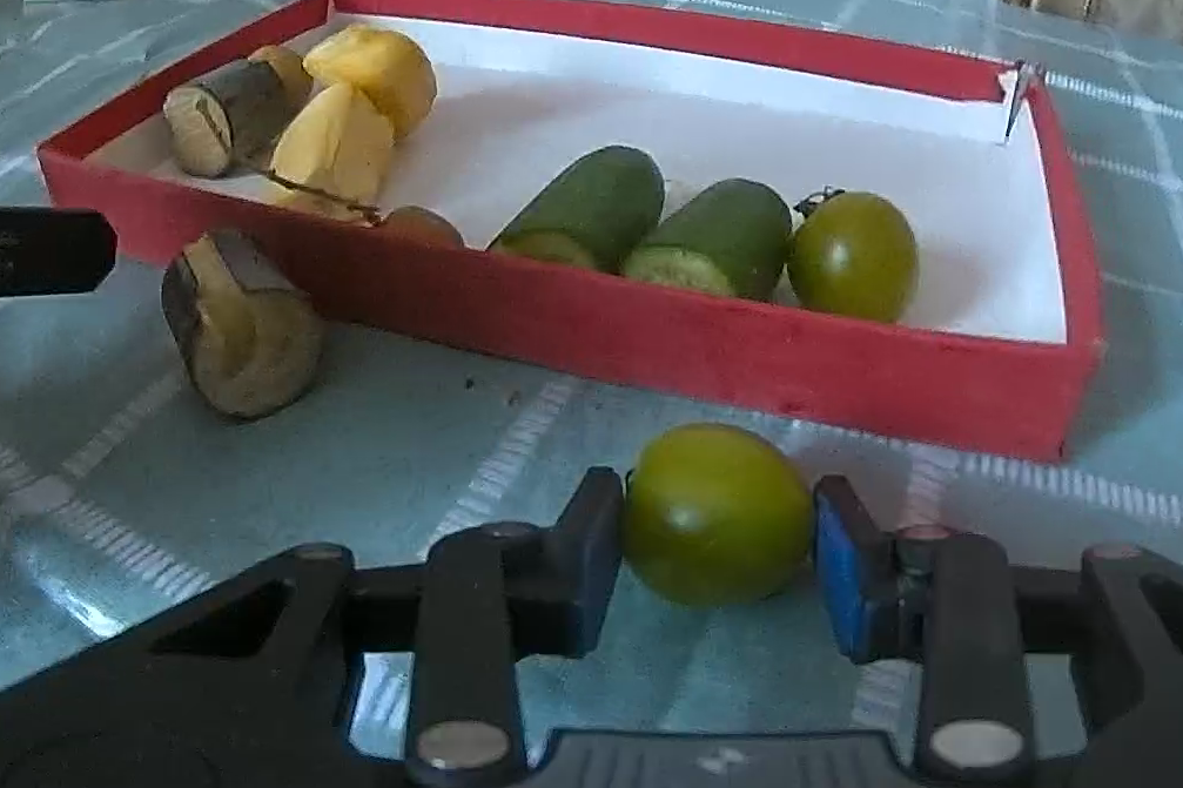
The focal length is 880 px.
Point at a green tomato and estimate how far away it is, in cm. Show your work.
Location: (853, 260)
Endpoints: (792, 243), (917, 264)
Span in pixels = √((917 - 792)² + (264 - 243)²) = 127 px
True span ≈ 3.3 cm
Depth = focal length × true span / span in pixels = 880 × 3.3 / 127 = 22.9 cm
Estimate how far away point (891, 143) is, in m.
0.332
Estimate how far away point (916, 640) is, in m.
0.095
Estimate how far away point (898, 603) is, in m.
0.095
